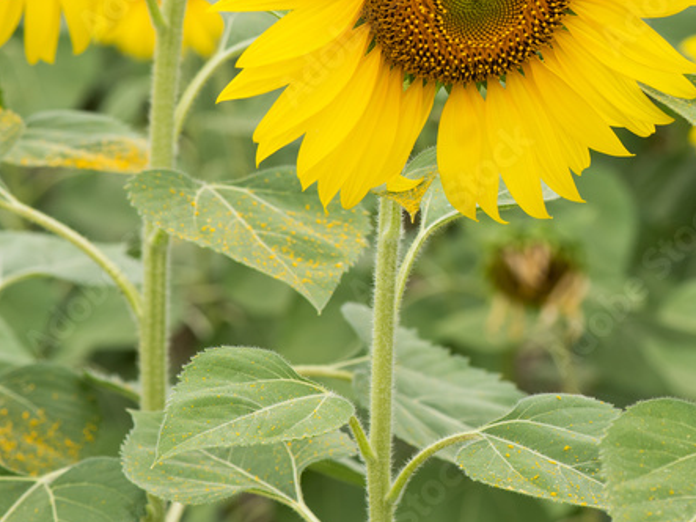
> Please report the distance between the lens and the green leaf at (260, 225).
About 28.9 in.
